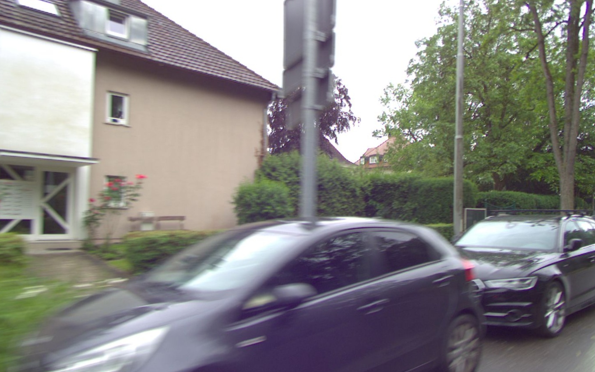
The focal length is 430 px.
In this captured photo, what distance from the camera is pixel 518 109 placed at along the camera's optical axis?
26.7 m

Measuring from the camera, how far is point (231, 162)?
17013 millimetres

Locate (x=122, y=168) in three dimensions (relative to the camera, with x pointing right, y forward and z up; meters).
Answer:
(-5.82, 14.21, 0.57)

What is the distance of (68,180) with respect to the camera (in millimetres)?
12811

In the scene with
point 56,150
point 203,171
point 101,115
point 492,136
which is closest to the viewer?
point 56,150

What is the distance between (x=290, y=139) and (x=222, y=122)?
35.2m

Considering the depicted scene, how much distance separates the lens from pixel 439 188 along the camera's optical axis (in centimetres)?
1764

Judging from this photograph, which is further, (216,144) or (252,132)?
(252,132)

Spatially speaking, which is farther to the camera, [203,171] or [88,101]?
[203,171]

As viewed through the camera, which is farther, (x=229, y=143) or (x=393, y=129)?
(x=393, y=129)

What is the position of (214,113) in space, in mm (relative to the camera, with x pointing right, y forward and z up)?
(-3185, 16580, 2654)

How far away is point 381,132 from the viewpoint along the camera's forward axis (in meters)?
43.9

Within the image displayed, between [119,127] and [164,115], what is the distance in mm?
1654

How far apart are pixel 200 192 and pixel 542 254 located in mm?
12357

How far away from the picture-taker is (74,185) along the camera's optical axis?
42.3 feet

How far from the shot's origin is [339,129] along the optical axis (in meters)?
56.0

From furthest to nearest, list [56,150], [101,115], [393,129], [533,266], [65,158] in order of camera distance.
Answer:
[393,129] > [101,115] > [56,150] > [65,158] > [533,266]

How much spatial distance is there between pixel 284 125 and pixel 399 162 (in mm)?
16430

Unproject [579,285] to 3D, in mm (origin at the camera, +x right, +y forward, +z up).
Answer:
(3813, 6031, -1306)

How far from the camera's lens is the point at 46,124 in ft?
40.2

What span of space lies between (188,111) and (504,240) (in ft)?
39.2

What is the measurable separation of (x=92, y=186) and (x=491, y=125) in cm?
2355

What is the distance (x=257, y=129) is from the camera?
1786 cm
